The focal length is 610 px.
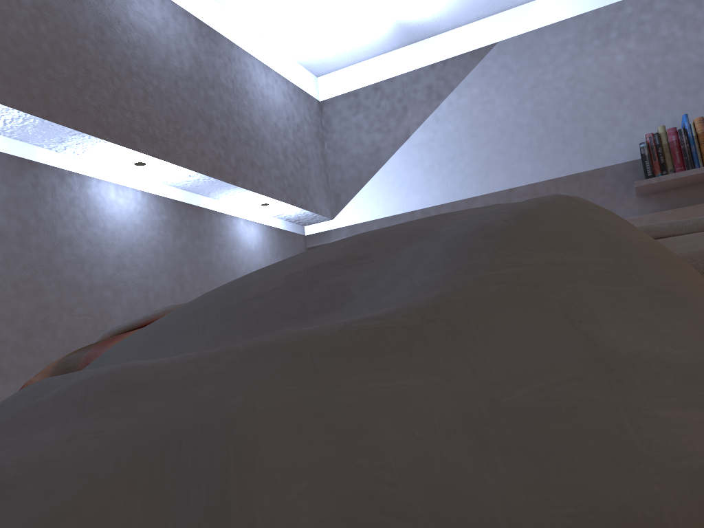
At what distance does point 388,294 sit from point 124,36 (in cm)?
262

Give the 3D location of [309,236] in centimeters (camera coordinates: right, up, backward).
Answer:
(-28, 19, -409)

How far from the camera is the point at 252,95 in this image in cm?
339

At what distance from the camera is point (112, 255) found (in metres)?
2.58

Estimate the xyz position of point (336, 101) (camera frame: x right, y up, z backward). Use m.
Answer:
(-0.10, 1.09, -4.10)

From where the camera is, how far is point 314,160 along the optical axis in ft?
12.9

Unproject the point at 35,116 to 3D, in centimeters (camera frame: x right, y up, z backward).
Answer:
(-109, 51, -210)

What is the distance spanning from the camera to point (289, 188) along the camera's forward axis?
3.58 metres

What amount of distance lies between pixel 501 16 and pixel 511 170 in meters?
0.95

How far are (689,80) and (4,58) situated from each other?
10.2 feet

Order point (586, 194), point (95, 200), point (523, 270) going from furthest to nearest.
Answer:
point (586, 194), point (95, 200), point (523, 270)

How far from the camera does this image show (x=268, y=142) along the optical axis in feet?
11.3

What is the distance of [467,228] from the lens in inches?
14.0

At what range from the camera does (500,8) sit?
360cm

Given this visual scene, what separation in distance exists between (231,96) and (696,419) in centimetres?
320

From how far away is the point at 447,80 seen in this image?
12.3ft

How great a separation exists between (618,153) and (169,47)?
7.72 ft

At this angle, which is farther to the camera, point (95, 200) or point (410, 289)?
point (95, 200)

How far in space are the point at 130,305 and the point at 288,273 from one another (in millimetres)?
2401

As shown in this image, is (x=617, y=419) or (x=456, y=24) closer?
(x=617, y=419)

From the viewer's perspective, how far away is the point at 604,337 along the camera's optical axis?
0.89 feet

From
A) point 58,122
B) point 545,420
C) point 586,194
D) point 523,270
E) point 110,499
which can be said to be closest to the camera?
point 110,499

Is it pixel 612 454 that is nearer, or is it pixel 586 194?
pixel 612 454
